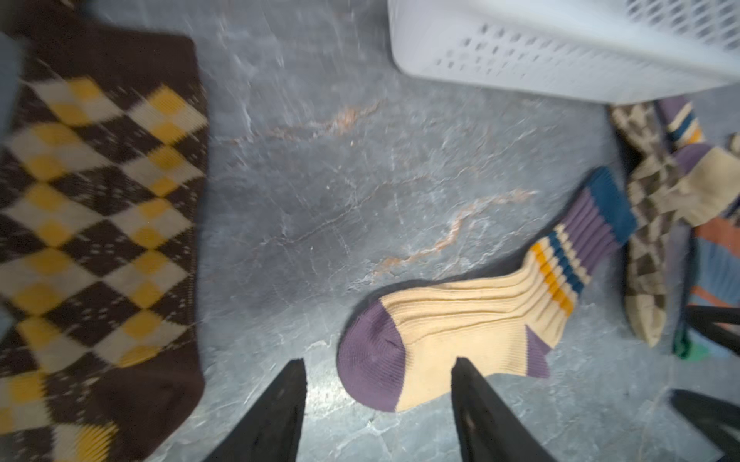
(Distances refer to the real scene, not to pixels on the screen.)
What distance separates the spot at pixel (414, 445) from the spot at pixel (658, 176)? 36.3 cm or so.
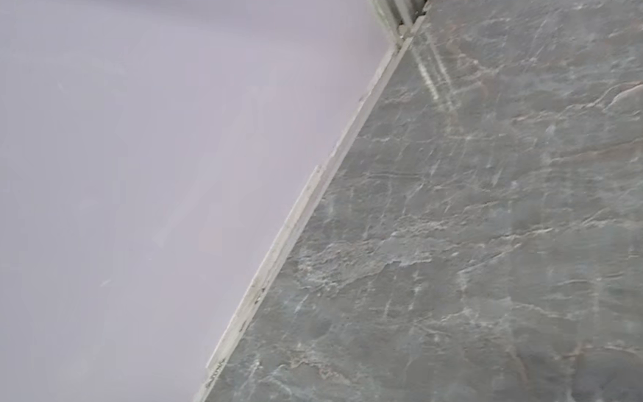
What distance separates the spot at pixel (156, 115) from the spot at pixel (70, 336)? 13.7 cm or so.
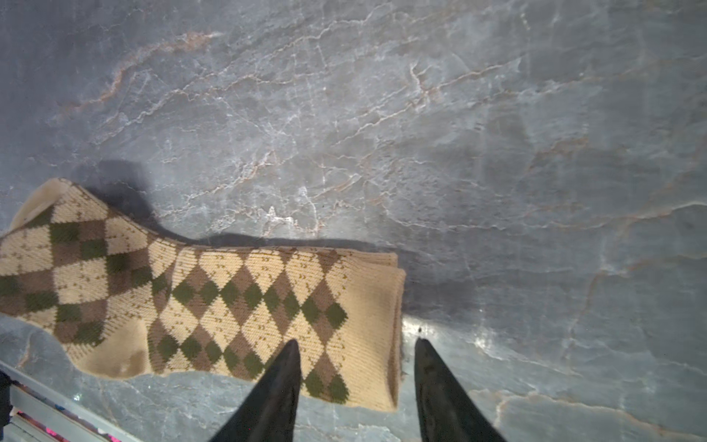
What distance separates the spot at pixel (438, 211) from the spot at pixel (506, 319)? 5.9 cm or so.
